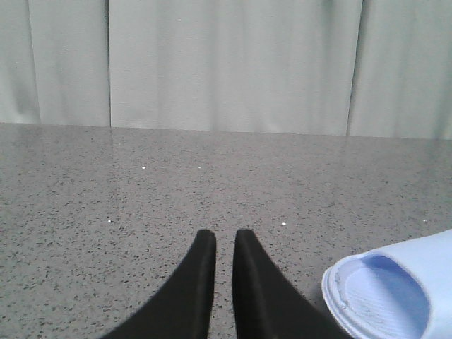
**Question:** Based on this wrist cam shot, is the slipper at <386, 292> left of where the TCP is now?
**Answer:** no

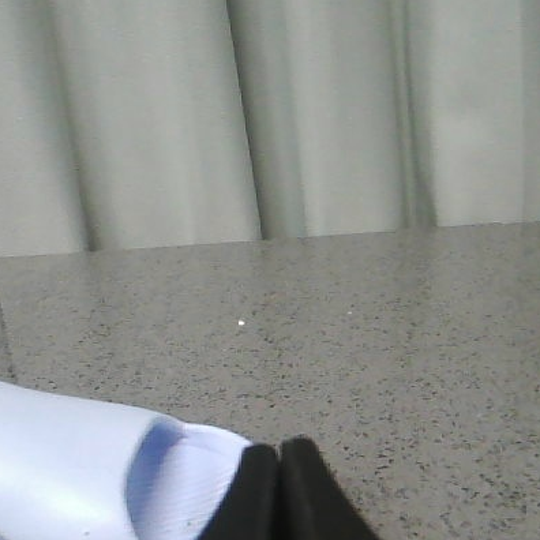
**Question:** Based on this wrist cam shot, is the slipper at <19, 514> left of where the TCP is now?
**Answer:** yes

